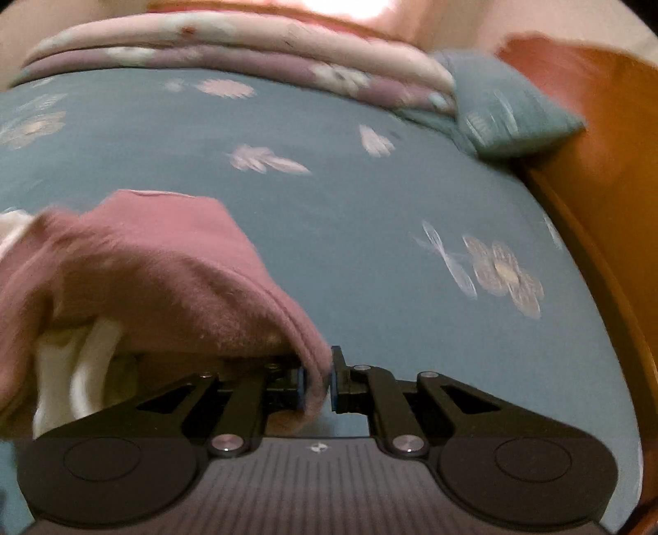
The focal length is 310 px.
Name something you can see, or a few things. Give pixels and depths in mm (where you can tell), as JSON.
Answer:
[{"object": "pillow", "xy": [502, 111], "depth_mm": 651}, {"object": "sweater", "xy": [136, 284], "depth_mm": 93}, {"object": "headboard", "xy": [596, 144]}]

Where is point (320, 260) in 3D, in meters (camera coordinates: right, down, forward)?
(0.001, -0.022, 0.314)

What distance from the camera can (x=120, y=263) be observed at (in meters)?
0.089

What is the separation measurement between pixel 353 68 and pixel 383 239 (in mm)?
702

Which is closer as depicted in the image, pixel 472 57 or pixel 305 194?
pixel 305 194

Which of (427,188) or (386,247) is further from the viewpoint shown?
(427,188)

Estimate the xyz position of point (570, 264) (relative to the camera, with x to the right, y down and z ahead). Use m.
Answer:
(0.555, -0.039, 0.510)

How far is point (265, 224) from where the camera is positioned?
12.99 inches

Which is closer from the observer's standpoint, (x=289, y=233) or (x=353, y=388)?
(x=353, y=388)

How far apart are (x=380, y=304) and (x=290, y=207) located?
0.522 feet

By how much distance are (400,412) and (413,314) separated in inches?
9.48

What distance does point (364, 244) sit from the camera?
350mm

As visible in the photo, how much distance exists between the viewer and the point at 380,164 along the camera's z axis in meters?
0.510

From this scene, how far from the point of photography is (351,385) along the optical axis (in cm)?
10.0

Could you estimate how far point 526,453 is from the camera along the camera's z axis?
44mm

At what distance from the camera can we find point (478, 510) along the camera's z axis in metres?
0.033

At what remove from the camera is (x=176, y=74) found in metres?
0.669

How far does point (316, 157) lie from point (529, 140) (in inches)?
25.66
